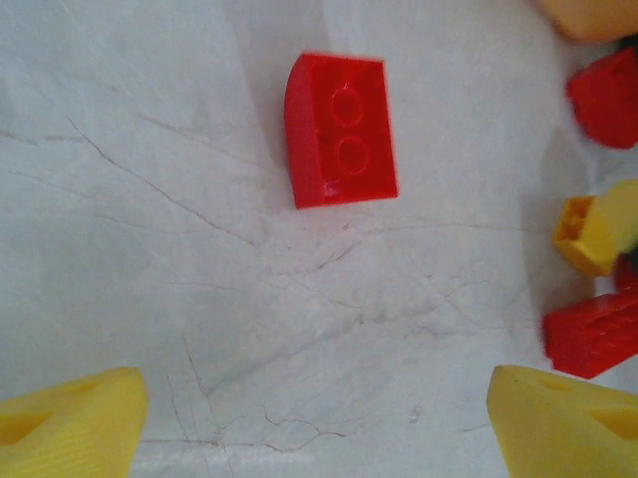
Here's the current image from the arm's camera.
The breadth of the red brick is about 3.6cm.
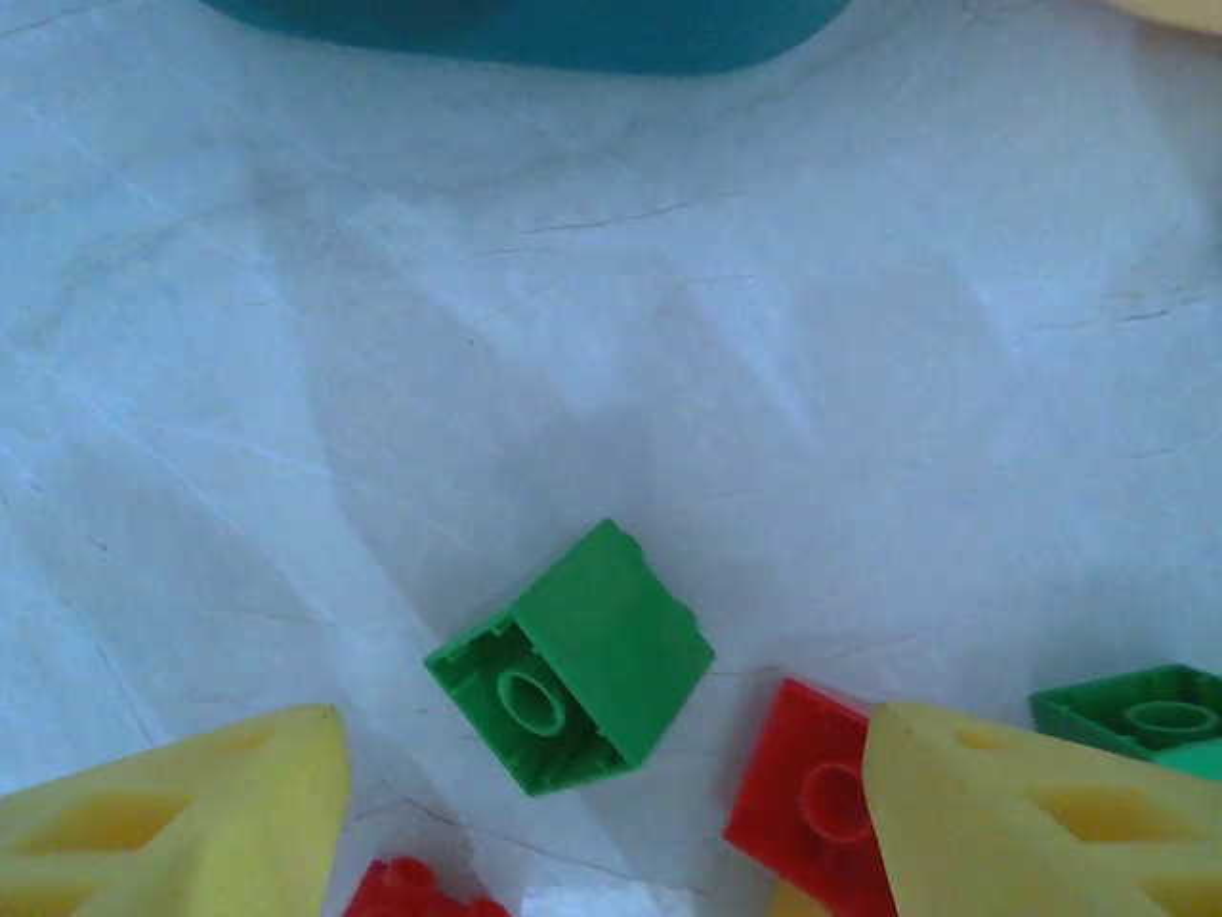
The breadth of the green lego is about 4.2cm.
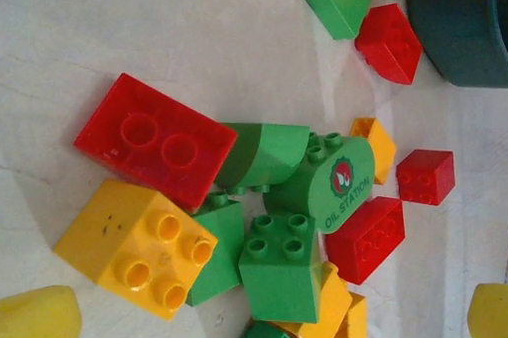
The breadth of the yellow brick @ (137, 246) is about 3.1cm.
